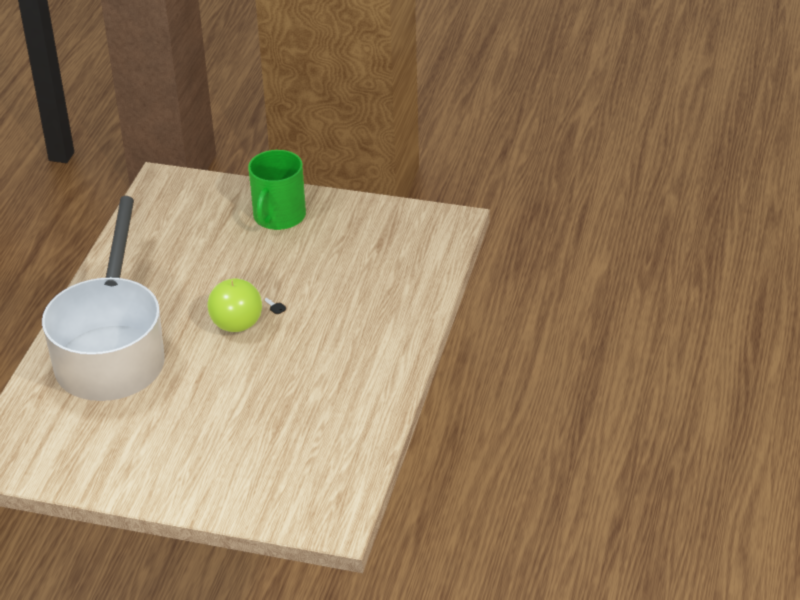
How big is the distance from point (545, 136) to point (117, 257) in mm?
2137

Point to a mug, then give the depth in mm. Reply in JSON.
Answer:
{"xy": [277, 189], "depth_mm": 2831}

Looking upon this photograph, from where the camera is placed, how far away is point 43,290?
4198mm

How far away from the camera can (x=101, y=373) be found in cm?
254.9

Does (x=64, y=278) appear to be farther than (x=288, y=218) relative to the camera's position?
Yes

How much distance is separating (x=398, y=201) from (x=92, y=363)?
64.4 cm

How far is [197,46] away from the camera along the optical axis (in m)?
4.336

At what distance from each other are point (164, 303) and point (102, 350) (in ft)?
0.453

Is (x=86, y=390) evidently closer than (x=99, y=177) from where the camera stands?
Yes

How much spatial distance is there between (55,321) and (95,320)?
78 mm

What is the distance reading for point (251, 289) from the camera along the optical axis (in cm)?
266.5

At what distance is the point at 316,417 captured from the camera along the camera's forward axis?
2548 mm

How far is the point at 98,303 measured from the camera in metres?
2.676

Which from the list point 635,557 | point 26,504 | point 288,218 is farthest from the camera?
point 635,557

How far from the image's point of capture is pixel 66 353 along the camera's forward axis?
8.323ft

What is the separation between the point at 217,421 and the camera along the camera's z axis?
2.547m

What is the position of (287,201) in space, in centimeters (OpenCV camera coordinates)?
(-18.1, -15.9, 285.1)

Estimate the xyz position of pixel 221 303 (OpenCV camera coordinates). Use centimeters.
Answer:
(-26.7, 0.5, 264.7)
